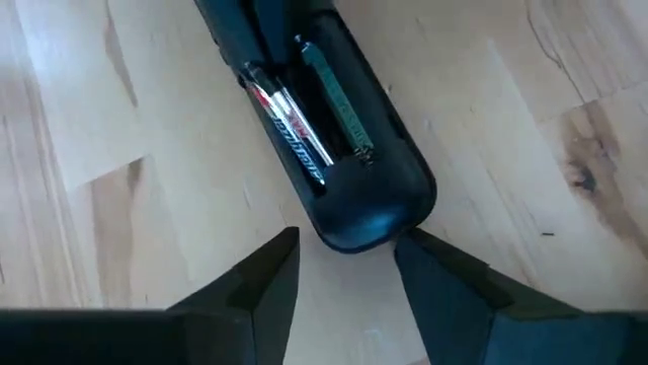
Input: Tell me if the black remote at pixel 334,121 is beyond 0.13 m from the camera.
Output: No.
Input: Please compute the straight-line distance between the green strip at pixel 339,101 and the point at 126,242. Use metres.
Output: About 0.094 m apart.
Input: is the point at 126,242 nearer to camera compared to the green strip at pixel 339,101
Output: No.
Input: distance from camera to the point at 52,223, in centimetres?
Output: Depth: 12.8 cm.
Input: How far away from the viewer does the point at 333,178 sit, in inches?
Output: I'd estimate 3.7 in.
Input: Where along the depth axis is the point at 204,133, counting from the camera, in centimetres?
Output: Its depth is about 11.9 cm.
